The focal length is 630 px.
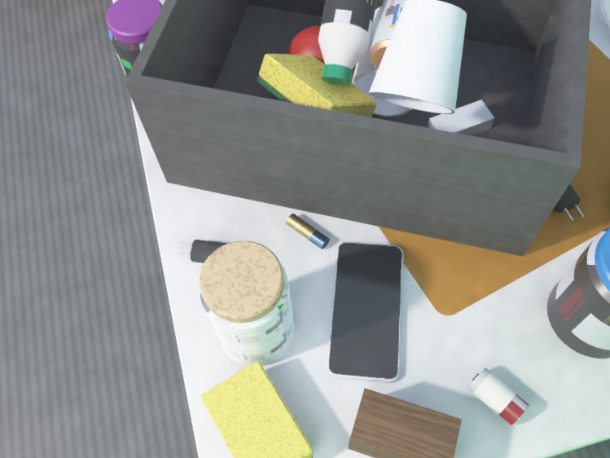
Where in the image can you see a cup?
(423,58)

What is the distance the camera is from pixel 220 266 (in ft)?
1.70

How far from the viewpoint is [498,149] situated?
52.3 cm

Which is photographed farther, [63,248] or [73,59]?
[73,59]

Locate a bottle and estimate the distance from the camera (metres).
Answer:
[345, 31], 0.611 metres

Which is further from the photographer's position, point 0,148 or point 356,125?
point 0,148

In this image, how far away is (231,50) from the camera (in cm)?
80.7

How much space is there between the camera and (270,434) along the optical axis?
54.8 cm

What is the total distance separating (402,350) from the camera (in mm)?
620

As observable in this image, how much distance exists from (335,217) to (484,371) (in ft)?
0.73

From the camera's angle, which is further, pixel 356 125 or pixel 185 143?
pixel 185 143

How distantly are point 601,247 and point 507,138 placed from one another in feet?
0.80

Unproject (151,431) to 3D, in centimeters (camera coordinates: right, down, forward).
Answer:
(-30.1, 39.8, 123.1)

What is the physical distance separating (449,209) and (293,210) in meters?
0.17

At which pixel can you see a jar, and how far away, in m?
[247,301], 0.502 m

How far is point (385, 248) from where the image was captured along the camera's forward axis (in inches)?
26.09

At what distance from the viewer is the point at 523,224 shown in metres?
0.61

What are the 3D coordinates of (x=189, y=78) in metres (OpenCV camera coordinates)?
(-0.127, -0.165, 0.690)

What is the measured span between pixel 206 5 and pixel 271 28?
143mm

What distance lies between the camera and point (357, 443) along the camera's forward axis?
0.54m

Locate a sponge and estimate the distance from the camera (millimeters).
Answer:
(309,85), 627 millimeters
